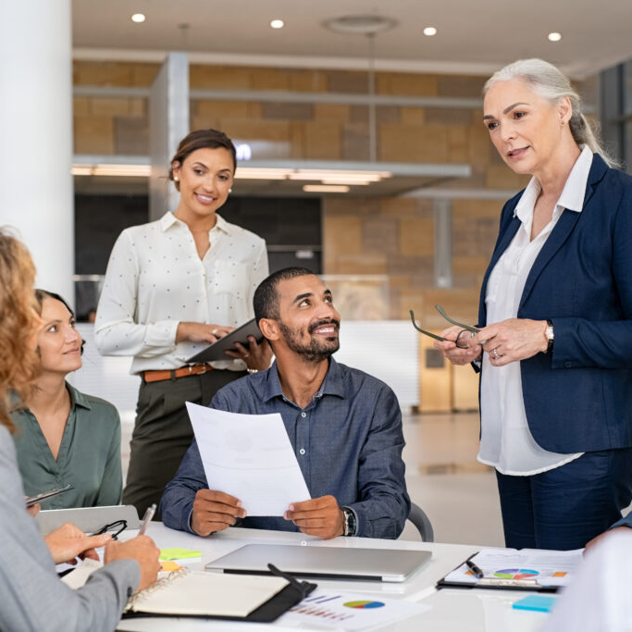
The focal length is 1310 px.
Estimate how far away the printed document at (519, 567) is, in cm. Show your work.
Endpoints: (450, 571), (574, 571)
Physical size ≈ 21.8 cm
Size in the image = 574 - 450 = 124 px
Distance = focal length * physical size / size in the image = 1310 * 21.8 / 124 = 230.3 cm
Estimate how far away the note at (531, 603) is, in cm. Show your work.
Endpoints: (514, 601), (553, 605)
Physical size ≈ 6.2 cm
Size in the image = sqrt((553 - 514)^2 + (605 - 601)^2) = 39 px
Distance = focal length * physical size / size in the image = 1310 * 6.2 / 39 = 208.3 cm
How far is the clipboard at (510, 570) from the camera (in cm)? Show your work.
Endpoints: (438, 586), (583, 549)
Physical size ≈ 26.4 cm
Size in the image = sqrt((583 - 438)^2 + (586 - 549)^2) = 150 px
Distance = focal length * physical size / size in the image = 1310 * 26.4 / 150 = 230.6 cm
